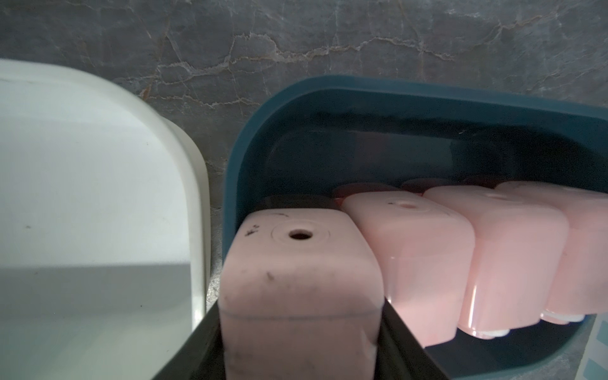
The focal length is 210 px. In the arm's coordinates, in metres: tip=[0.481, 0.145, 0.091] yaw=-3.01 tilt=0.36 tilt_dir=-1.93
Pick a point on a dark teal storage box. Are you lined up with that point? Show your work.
Dark teal storage box: at (336, 131)
Spot straight below the gripper: (284, 238)
Offset right in the picture: about 0.039 m
Offset up in the picture: about 0.078 m
Picture right, in the arm's axes = (cos(yaw), sin(yaw)) = (cos(-3.01), sin(-3.01)) = (-0.991, -0.131)
Picture up, in the arm's axes = (-sin(yaw), cos(yaw)) = (0.131, -0.991)
Move = offset right * picture right + offset up * picture up = 0.039 * (-0.991, -0.131) + 0.078 * (0.131, -0.991) = (-0.028, -0.082) m
Target = tip + move = (0.481, 0.145) + (-0.028, -0.082) = (0.453, 0.063) m
Distance to move = sqrt((-0.028)^2 + (-0.082)^2) = 0.087 m
Lined up (within 0.02 m)? 0.087 >= 0.02, so no
